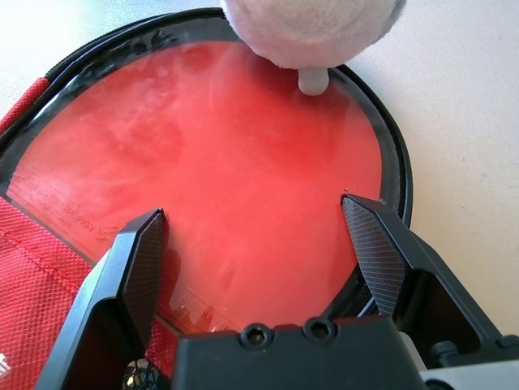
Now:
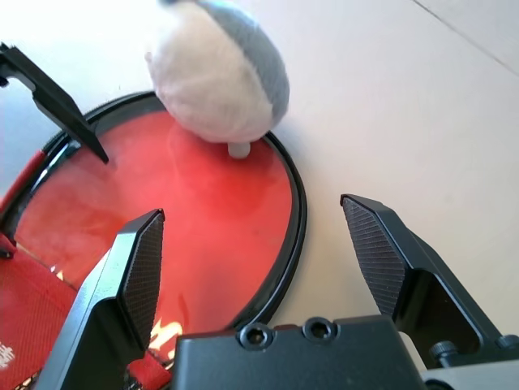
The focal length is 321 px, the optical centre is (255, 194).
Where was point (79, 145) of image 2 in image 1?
[98, 75]
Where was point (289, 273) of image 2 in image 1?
hidden
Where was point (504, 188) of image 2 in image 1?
out of view
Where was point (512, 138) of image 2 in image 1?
out of view
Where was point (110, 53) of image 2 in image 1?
out of view
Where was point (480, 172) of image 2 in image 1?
out of view
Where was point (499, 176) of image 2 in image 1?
out of view
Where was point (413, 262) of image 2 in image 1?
on the gripper
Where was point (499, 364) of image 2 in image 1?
on the gripper
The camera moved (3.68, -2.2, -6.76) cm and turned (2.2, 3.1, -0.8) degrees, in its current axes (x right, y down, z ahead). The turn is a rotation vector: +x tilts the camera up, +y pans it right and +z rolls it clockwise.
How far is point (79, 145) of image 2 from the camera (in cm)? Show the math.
In image 1: (98, 75)
Lens distortion: small
Corrected for the turn = (98, 75) rotated by (-2.2, -3.1, 0.8) degrees = (80, 83)
Parallax in y = 83 - 145 = -62 px
Pixels from centre = 83 - 194 = -111 px
Depth = (focal length × move down - pixels from centre × move ahead) / parallax = (321 × (-2.2) - (-111) × (-6.76)) / (-62) = (-706.2 - 750.36) / (-62) = -1456.56 / (-62) = 23.5 cm
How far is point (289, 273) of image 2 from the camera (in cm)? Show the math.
In image 1: hidden, so can't triangulate
Estimated depth ≈ 20.7 cm
